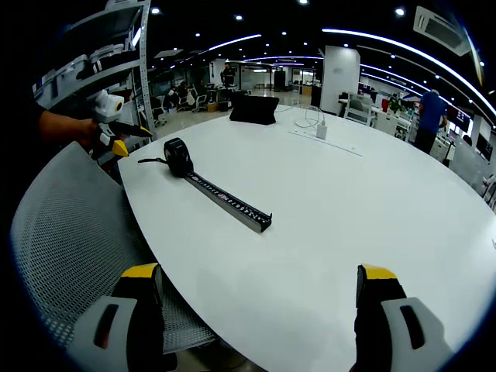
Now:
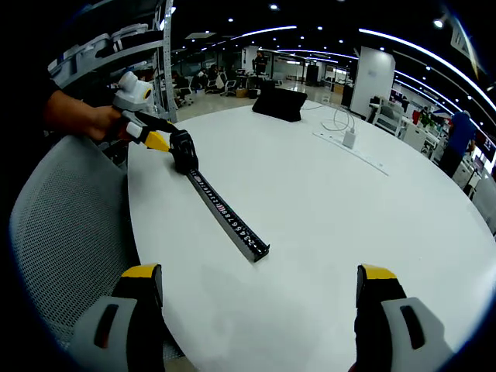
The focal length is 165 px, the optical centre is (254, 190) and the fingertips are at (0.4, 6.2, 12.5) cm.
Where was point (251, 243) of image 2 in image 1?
[255, 217]
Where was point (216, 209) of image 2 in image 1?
[218, 198]
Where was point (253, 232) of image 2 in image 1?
[255, 208]
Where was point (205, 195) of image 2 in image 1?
[206, 190]
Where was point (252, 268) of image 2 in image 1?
[259, 237]
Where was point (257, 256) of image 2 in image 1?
[263, 227]
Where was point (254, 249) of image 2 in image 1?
[259, 221]
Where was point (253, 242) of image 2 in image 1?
[256, 216]
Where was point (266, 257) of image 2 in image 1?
[271, 228]
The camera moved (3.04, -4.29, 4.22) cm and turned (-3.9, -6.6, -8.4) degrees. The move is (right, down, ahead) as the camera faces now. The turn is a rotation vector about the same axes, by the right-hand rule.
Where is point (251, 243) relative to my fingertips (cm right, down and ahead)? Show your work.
Match in image 1: (255, 217)
Lens distortion: small
With the camera's turn undone = (255, 217) rotated by (3.9, 6.6, 8.4) degrees = (271, 207)
Parallax in y = 207 − 243 = -36 px
Pixels from centre = 207 − 190 = 17 px
Depth = (focal length × move down − pixels from centre × move ahead) ÷ parallax = (165 × (-4.29) − 17 × 4.22) ÷ (-36) = (-707.85 − 71.74) ÷ (-36) = -779.59 ÷ (-36) = 21.7 cm
Right of the camera ≈ -0.4 cm
Down from the camera ≈ 7.3 cm
Offset = (right, down, depth) − fingertips = (-0.4, 7.3, 21.7) − (0.4, 6.2, 12.5) = (-0.8, 1.1, 9.2) cm
Between the fingers? no
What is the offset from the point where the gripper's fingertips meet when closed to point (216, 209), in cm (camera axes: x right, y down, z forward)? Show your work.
Match in image 1: (218, 198)
Lens distortion: small
With the camera's turn undone = (218, 198) rotated by (3.9, 6.6, 8.4) degrees = (238, 183)
Parallax in y = 183 − 209 = -26 px
Pixels from centre = 183 − 190 = -7 px
Depth = (focal length × move down − pixels from centre × move ahead) ÷ parallax = (165 × (-4.29) − (-7) × 4.22) ÷ (-26) = (-707.85 − (-29.54)) ÷ (-26) = -678.31 ÷ (-26) = 26.1 cm
Right of the camera = (x − centre x) × depth ÷ focal length = (216 − 254) × 26.1 ÷ 165 = -6.0 cm
Down from the camera = (y − centre y) × depth ÷ focal length = (209 − 190) × 26.1 ÷ 165 = 3.0 cm
Offset = (right, down, depth) − fingertips = (-6.0, 3.0, 26.1) − (0.4, 6.2, 12.5) = (-6.4, -3.2, 13.6) cm
Between the fingers? no
